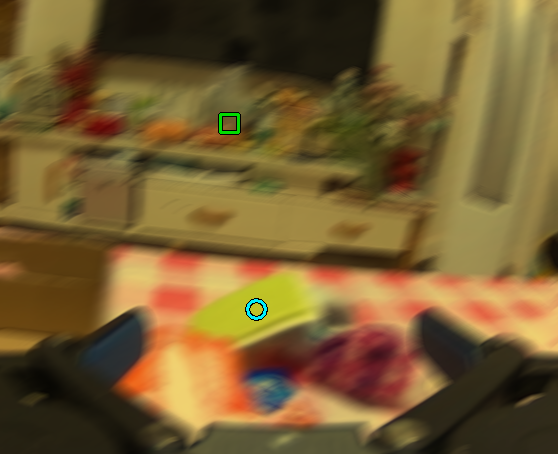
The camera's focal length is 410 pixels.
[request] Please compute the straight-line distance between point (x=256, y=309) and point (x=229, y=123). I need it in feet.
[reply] Looks like 3.8 feet.
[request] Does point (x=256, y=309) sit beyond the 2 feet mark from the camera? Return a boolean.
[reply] False
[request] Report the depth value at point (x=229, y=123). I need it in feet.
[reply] 4.6 feet from the camera.
